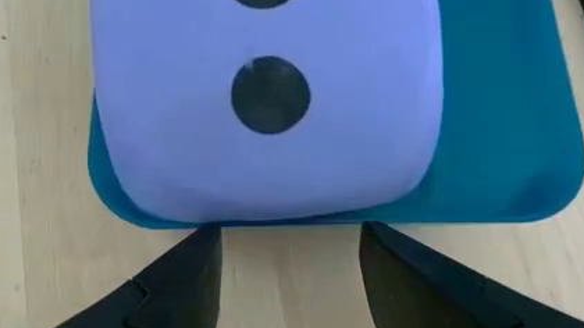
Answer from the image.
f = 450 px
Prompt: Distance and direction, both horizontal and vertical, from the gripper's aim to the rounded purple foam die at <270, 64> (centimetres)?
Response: left 0.5 cm, up 4.3 cm

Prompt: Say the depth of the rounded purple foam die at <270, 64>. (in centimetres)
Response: 8.9 cm

